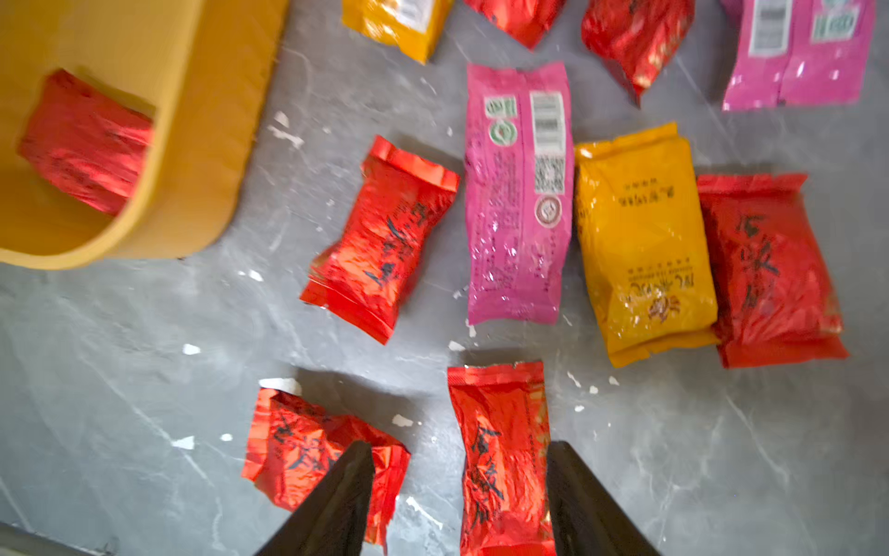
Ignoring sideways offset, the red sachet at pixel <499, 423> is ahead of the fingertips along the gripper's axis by 5.4 cm.
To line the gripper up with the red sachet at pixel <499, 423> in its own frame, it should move 2.3 cm right and 4.9 cm down.
